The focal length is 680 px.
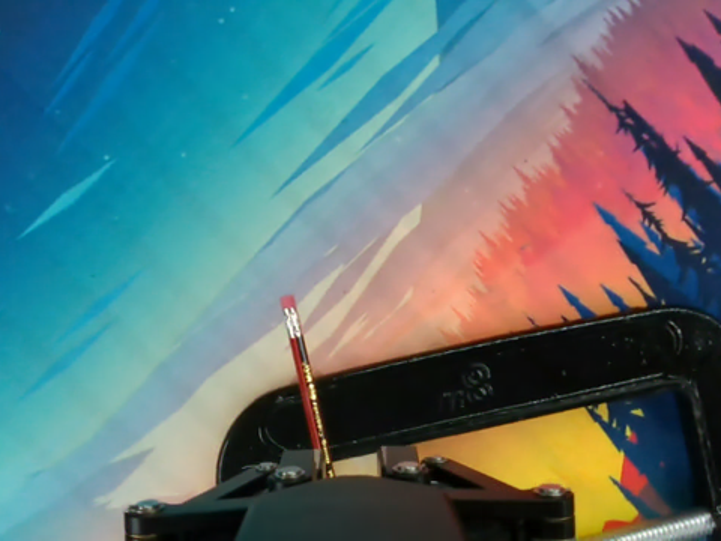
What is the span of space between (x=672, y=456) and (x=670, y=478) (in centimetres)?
1.3

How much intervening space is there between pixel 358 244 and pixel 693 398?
200mm

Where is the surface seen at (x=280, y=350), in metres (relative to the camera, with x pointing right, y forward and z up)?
(-0.045, 0.379, -0.045)

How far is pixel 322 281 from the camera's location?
0.377m

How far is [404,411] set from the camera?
14.48 inches

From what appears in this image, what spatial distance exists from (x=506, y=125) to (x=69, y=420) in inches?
11.50

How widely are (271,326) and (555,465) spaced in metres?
0.178

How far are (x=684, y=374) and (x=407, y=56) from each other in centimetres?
22.8

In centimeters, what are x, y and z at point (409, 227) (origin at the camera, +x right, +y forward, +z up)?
(2.7, 37.5, 2.4)

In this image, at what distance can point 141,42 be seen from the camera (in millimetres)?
366

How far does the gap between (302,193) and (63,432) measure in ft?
0.621

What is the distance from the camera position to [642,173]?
374mm

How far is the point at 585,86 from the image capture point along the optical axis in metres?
0.371

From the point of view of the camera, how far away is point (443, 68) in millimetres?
370

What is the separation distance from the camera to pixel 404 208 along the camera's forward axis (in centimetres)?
37.4

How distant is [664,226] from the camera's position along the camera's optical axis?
376mm

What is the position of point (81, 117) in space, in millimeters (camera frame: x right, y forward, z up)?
(-151, 368, 82)

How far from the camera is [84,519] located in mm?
382
